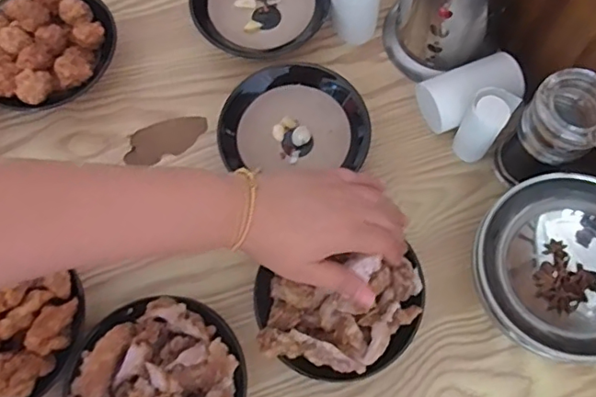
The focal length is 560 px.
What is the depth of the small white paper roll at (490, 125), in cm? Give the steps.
Edges: (504, 90), (459, 159)
Physical span ~ 7.6 cm
Span in the image = sqrt((504 - 459)**2 + (159 - 90)**2) = 82 px
Distance = focal length * physical span / span in the image = 560 * 7.6 / 82 = 51.9 cm
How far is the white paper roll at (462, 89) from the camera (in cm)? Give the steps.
Edges: (420, 113), (521, 70)
Physical span ~ 10.8 cm
Span in the image = sqrt((521 - 420)**2 + (113 - 70)**2) = 110 px
Distance = focal length * physical span / span in the image = 560 * 10.8 / 110 = 55.0 cm
